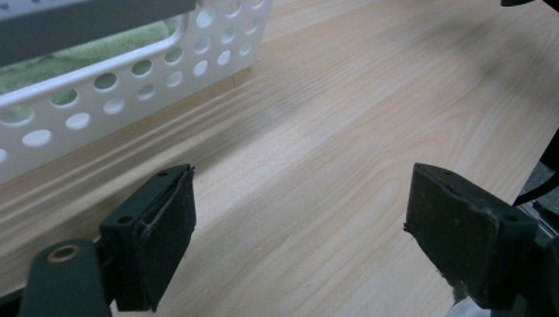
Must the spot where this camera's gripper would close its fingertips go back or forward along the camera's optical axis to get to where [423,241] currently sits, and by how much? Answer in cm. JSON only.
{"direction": "back", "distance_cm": 2.6}

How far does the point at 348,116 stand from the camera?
18.5 centimetres

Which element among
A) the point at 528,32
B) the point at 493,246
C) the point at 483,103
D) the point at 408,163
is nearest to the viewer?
the point at 493,246

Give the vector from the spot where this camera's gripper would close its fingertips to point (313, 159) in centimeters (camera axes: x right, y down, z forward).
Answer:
(0.9, -0.6, 4.9)

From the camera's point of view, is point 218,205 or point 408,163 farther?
point 408,163

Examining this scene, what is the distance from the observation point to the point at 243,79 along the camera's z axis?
0.17 metres

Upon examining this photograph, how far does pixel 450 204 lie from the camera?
0.243 ft

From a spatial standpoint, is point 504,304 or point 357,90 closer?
point 504,304

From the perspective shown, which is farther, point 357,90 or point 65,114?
point 357,90

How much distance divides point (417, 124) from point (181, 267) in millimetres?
175

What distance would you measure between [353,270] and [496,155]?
0.15 meters

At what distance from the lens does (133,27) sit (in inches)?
3.30

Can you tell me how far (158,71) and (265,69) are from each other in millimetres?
77

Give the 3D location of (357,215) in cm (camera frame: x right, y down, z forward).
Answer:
(4.2, 3.1, 15.2)

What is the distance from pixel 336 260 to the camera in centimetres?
13.7

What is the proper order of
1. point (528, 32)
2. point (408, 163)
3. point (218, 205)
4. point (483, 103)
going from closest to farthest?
1. point (218, 205)
2. point (408, 163)
3. point (483, 103)
4. point (528, 32)

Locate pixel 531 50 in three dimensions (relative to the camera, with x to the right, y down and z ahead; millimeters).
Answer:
(271, -114, 303)

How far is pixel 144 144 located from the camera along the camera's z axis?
0.14 meters

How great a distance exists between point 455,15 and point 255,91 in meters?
0.26

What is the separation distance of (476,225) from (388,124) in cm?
13.5

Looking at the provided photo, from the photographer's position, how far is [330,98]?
0.617ft

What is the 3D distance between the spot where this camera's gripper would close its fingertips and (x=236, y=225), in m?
0.04

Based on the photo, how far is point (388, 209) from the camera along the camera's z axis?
15.9cm

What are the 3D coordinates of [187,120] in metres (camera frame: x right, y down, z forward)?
(-0.048, -0.020, 0.151)

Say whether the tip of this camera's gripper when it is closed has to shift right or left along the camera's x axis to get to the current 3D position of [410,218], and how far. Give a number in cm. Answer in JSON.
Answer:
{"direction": "right", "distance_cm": 3.2}

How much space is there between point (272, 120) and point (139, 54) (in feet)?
0.26

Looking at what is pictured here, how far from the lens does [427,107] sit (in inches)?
8.39
